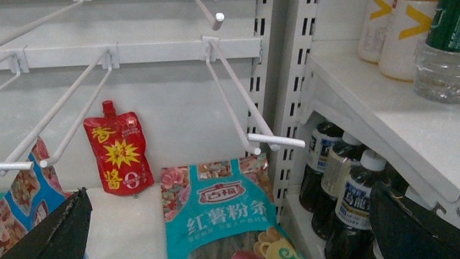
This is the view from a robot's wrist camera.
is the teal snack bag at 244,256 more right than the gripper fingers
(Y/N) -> Y
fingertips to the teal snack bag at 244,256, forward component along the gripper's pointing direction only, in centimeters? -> The remaining forward travel before the fingers are even with the teal snack bag at 244,256 is 22.2 centimeters.
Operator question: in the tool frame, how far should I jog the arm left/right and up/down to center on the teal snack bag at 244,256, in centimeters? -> To center the teal snack bag at 244,256 on the tool axis, the gripper moves 5.4 centimeters right and 29.5 centimeters down.
